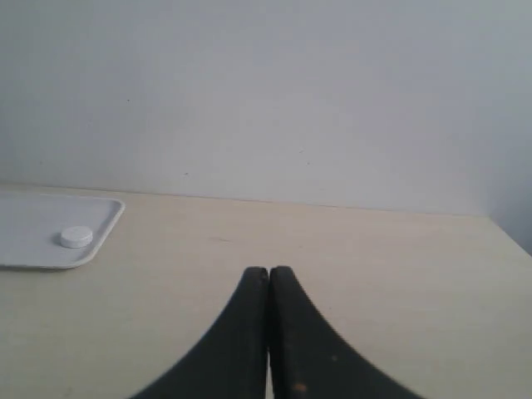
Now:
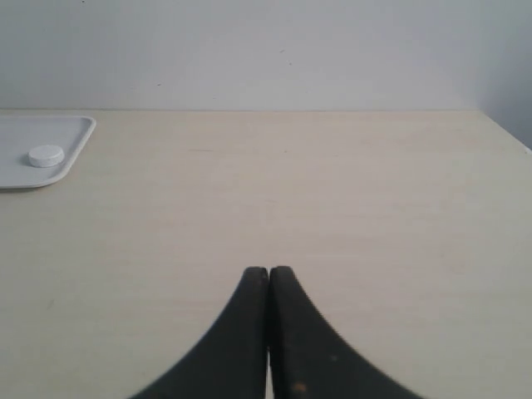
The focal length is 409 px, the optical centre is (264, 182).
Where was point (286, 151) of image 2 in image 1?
[300, 247]
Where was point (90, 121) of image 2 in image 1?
[119, 204]
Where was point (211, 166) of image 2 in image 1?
[229, 257]
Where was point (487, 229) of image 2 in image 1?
[495, 345]
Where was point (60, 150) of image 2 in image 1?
[89, 232]
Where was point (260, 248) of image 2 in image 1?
hidden
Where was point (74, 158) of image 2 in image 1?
[102, 241]
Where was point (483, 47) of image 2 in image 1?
[489, 161]
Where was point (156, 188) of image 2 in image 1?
[176, 277]
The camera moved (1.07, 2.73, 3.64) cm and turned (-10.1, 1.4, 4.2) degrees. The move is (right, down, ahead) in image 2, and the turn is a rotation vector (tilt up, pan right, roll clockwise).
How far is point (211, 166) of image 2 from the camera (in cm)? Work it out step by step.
In image 1: (229, 257)
Lens distortion: small
Corrected for the turn = (229, 257) rotated by (10.1, -1.4, -4.2) degrees = (222, 187)
Parallax in y = 187 - 166 = 21 px
Pixels from centre = 187 - 182 = 5 px
Depth = (focal length * move down - pixels from centre * move ahead) / parallax = (409 * 2.73 - 5 * 3.64) / 21 = (1116.57 - 18.2) / 21 = 1098.37 / 21 = 52.3 cm
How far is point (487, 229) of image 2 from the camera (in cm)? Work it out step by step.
In image 1: (495, 345)
Lens distortion: small
Corrected for the turn = (495, 345) rotated by (10.1, -1.4, -4.2) degrees = (479, 249)
Parallax in y = 249 - 229 = 20 px
Pixels from centre = 249 - 182 = 67 px
Depth = (focal length * move down - pixels from centre * move ahead) / parallax = (409 * 2.73 - 67 * 3.64) / 20 = (1116.57 - 243.88) / 20 = 872.69 / 20 = 43.6 cm
